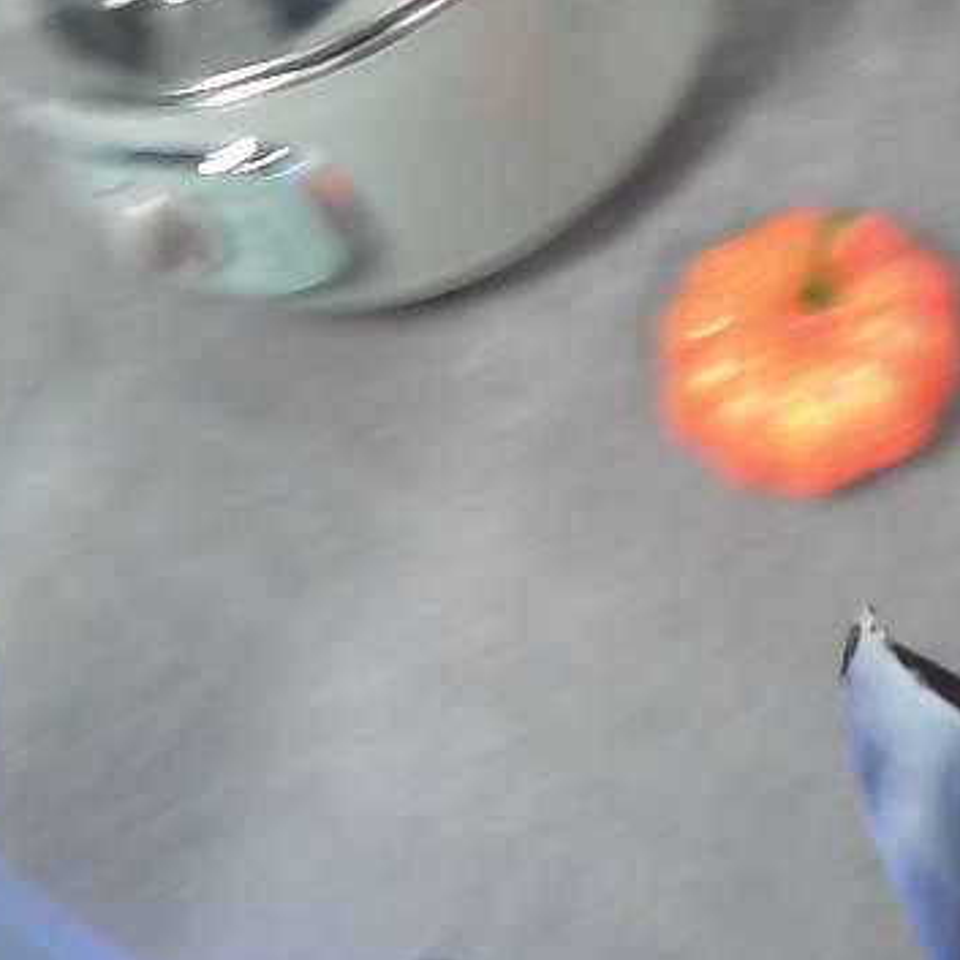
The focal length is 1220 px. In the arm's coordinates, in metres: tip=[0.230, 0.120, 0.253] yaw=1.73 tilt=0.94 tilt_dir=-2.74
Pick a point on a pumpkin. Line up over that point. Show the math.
Pumpkin: pixel (811, 349)
Going straight down, the gripper lands at: (691, 944)
Offset right in the image ≈ 0.056 m
Offset up in the image ≈ 0.143 m
Image right, in the arm's axes = (cos(yaw), sin(yaw)) = (cos(1.73), sin(1.73)) = (-0.159, 0.987)
Image up, in the arm's axes = (-sin(yaw), cos(yaw)) = (-0.987, -0.159)
Move = offset right × image right + offset up × image up = 0.056 × (-0.159, 0.987) + 0.143 × (-0.987, -0.159) = (-0.150, 0.033) m
Target = tip + move = (0.230, 0.120) + (-0.150, 0.033) = (0.080, 0.153) m
Distance to move = √((-0.150)² + 0.033²) = 0.154 m
Lined up before the move (within 0.02 m)? 0.154 ≥ 0.02, so no
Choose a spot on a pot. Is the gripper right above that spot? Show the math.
Pot: pixel (425, 129)
Going straight down, the gripper lands at: (691, 944)
Offset right in the image ≈ -0.041 m
Offset up in the image ≈ 0.207 m
Image right, in the arm's axes = (cos(yaw), sin(yaw)) = (cos(1.73), sin(1.73)) = (-0.159, 0.987)
Image up, in the arm's axes = (-sin(yaw), cos(yaw)) = (-0.987, -0.159)
Move = offset right × image right + offset up × image up = -0.041 × (-0.159, 0.987) + 0.207 × (-0.987, -0.159) = (-0.198, -0.073) m
Target = tip + move = (0.230, 0.120) + (-0.198, -0.073) = (0.032, 0.047) m
Distance to move = √((-0.198)² + (-0.073)²) = 0.211 m
Lined up (within 0.02 m)? 0.211 ≥ 0.02, so no
